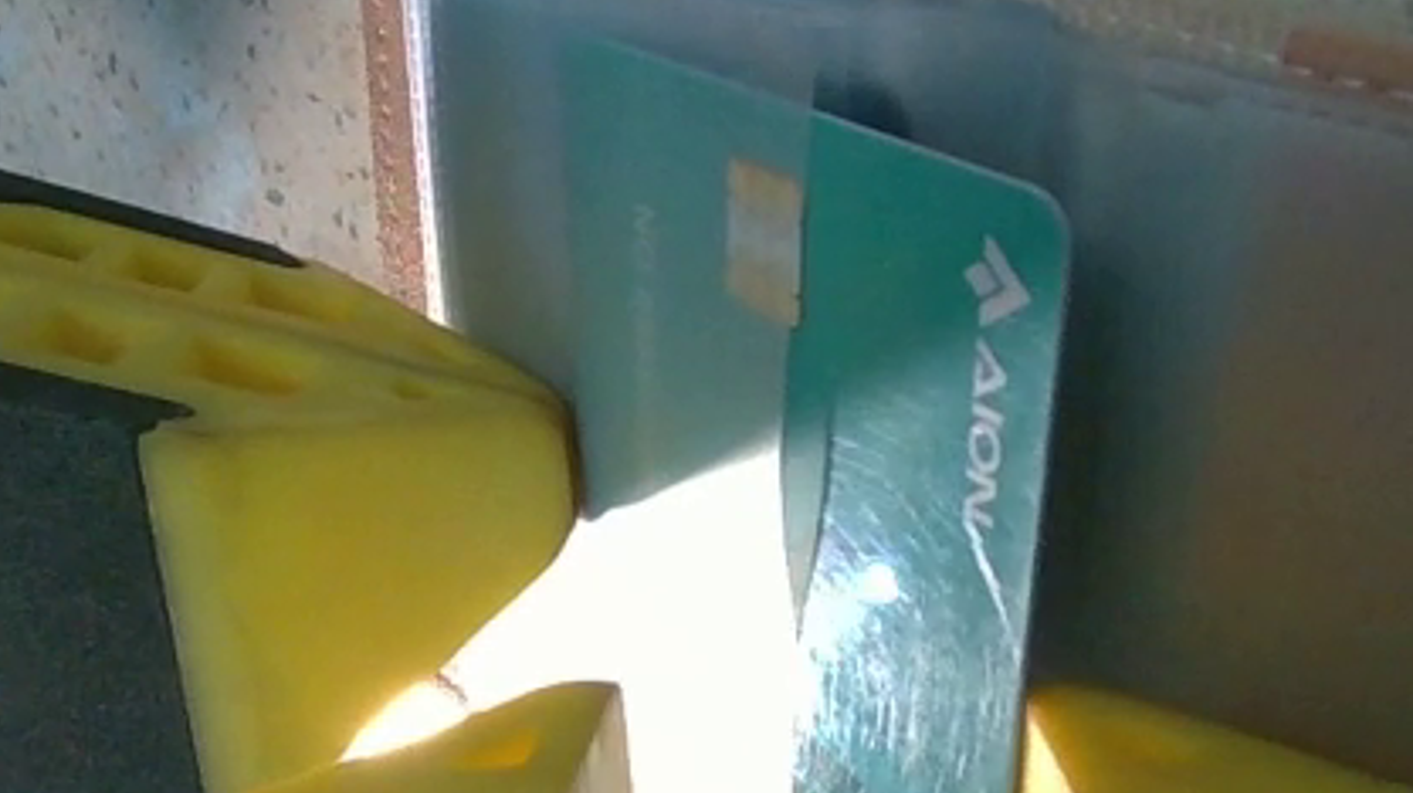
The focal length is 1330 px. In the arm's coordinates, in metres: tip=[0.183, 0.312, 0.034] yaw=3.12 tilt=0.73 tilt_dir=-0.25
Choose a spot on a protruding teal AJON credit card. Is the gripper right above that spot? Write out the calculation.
Protruding teal AJON credit card: pixel (892, 411)
Spot straight below the gripper: (901, 680)
Error right in the image: about -0.001 m
Error up in the image: about 0.022 m
Image right, in the arm's axes = (cos(yaw), sin(yaw)) = (cos(3.12), sin(3.12)) = (-1.000, 0.022)
Image up, in the arm's axes = (-sin(yaw), cos(yaw)) = (-0.022, -1.000)
Move = error right * image right + error up * image up = -0.001 * (-1.000, 0.022) + 0.022 * (-0.022, -1.000) = (0.001, -0.022) m
Target = tip + move = (0.183, 0.312) + (0.001, -0.022) = (0.184, 0.290) m
Distance to move = sqrt(0.001^2 + (-0.022)^2) = 0.022 m
Lined up (within 0.02 m)? 0.022 >= 0.02, so no
